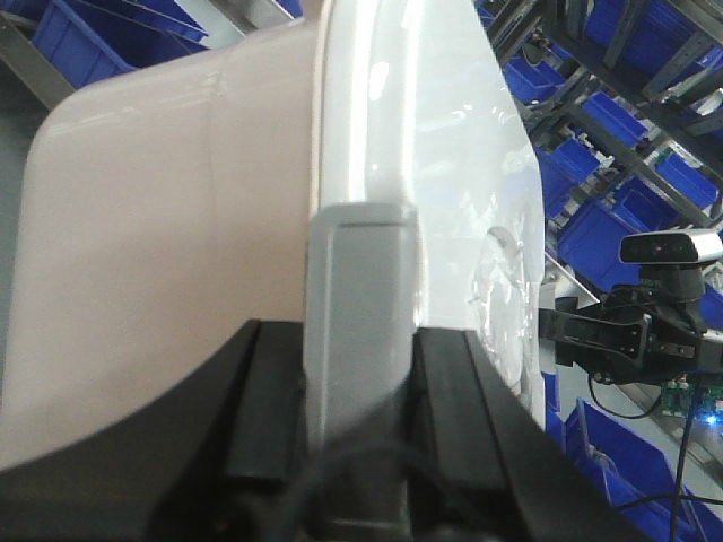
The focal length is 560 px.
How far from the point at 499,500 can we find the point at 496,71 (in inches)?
7.37

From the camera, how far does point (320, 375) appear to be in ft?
0.301

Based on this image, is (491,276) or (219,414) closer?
(219,414)

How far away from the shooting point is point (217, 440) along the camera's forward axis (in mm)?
76

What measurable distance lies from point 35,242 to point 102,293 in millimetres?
34

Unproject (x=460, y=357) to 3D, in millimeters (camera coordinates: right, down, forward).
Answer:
(20, 19, 98)

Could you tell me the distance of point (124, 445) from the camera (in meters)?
0.070

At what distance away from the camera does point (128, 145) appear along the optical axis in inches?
6.93

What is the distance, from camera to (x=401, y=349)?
0.093 meters

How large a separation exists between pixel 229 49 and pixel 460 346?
11.4 cm

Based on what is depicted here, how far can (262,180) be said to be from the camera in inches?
5.96

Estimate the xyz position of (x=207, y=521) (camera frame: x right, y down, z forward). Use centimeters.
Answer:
(-1.7, 3.5, 7.2)

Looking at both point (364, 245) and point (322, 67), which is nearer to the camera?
point (364, 245)

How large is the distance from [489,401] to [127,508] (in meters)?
0.054

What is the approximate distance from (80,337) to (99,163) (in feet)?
0.184

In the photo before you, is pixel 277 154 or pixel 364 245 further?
pixel 277 154

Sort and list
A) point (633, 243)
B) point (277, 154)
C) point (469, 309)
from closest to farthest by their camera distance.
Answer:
point (277, 154)
point (469, 309)
point (633, 243)

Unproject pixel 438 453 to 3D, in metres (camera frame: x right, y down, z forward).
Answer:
(0.013, 0.028, 0.076)

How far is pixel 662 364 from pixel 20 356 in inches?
16.95

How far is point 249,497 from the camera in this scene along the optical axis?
74 millimetres

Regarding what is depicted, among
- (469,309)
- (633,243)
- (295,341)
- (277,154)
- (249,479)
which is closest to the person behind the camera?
(249,479)

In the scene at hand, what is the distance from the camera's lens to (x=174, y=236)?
16.5 centimetres

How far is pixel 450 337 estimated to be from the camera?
0.342 feet
